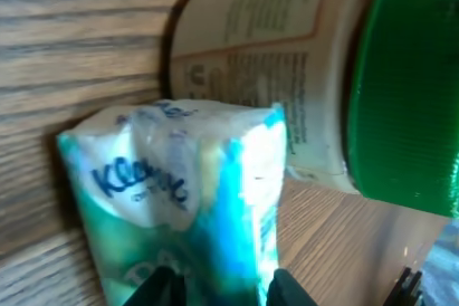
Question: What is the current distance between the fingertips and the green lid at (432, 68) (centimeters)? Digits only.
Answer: 7.0

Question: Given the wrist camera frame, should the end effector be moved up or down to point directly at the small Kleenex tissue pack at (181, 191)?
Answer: up

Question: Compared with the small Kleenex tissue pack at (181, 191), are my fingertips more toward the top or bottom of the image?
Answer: bottom

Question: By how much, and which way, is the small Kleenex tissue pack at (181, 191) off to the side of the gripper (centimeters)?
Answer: 0.8 left

